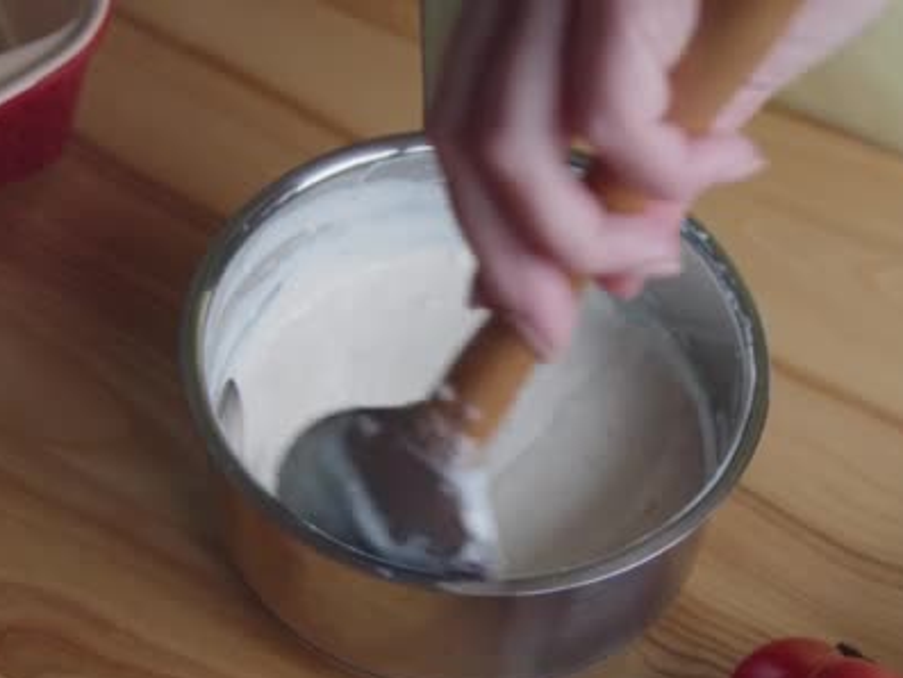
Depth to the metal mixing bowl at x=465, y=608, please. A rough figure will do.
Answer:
70 centimeters, roughly.
